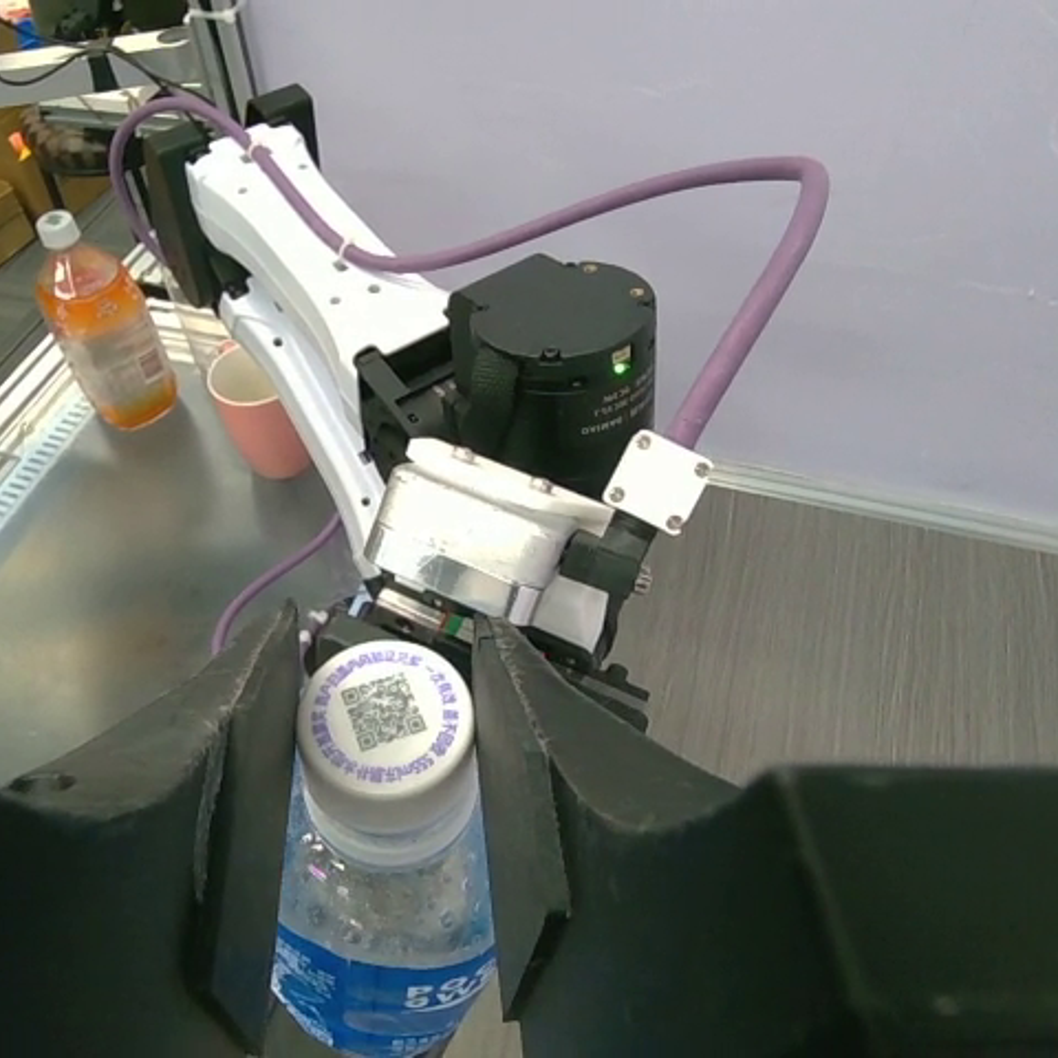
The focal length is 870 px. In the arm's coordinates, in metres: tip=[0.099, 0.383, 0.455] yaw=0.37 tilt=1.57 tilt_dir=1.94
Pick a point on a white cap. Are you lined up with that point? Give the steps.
White cap: at (386, 719)
Going straight down, the gripper lands at: (388, 632)
Offset right in the image ≈ 0.000 m
Offset up in the image ≈ -0.018 m
Image right, in the arm's axes = (cos(yaw), sin(yaw)) = (cos(0.37), sin(0.37)) = (0.932, 0.362)
Image up, in the arm's axes = (-sin(yaw), cos(yaw)) = (-0.362, 0.932)
Move = offset right × image right + offset up × image up = 0.000 × (0.932, 0.362) + (-0.018) × (-0.362, 0.932) = (0.007, -0.017) m
Target = tip + move = (0.099, 0.383) + (0.007, -0.017) = (0.106, 0.366) m
Distance to move = √(0.007² + (-0.017)²) = 0.018 m
Lined up (within 0.02 m)? 0.018 < 0.02, so yes
